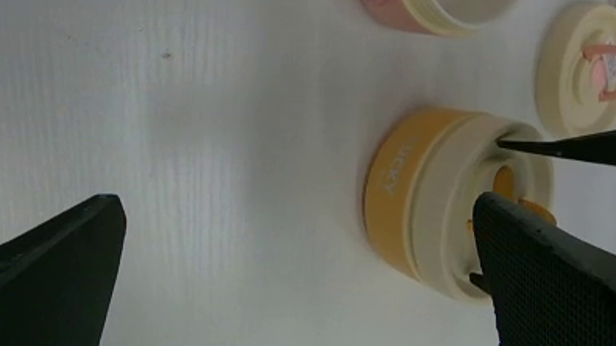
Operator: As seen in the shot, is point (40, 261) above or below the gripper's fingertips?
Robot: Below
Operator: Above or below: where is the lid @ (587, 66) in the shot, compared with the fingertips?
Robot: Above
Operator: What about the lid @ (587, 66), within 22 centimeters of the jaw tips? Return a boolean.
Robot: False
